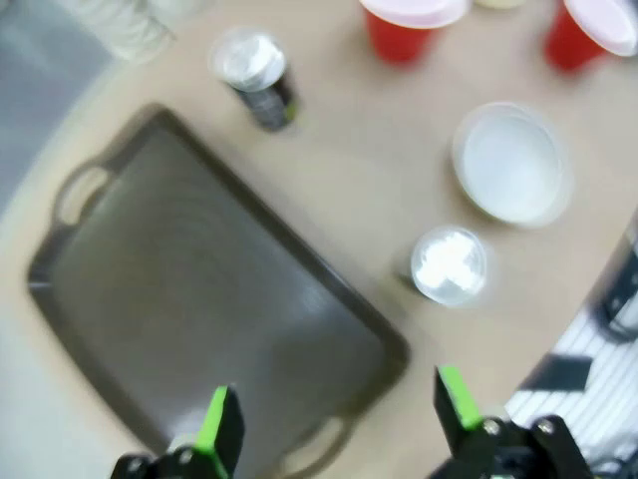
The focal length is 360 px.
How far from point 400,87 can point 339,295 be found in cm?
21.6

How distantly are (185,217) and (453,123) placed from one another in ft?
0.926

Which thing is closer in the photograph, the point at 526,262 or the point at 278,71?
the point at 278,71

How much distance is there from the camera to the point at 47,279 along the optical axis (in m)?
0.348

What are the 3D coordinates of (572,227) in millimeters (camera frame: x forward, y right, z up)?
(314, 277, 21)

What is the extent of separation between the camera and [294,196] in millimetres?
339

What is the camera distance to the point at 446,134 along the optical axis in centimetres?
32.9

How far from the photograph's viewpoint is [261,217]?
33.6cm

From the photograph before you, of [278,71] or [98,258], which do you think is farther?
[98,258]

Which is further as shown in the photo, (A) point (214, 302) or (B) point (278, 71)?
(A) point (214, 302)

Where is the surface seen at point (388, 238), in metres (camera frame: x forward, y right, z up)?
(0.331, 0.071, 0.009)

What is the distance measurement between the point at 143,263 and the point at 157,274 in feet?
0.065

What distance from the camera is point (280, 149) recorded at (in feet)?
1.119

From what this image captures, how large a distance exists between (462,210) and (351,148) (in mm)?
122

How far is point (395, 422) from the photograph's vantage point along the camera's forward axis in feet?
1.061

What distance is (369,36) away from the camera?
0.339 m

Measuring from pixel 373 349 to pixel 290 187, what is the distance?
17.2cm

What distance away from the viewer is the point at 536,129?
290 millimetres

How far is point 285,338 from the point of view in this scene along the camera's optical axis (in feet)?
1.094

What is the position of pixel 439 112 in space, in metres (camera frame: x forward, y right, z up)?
(0.330, 0.128, 0.135)

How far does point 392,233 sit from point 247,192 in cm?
14.1
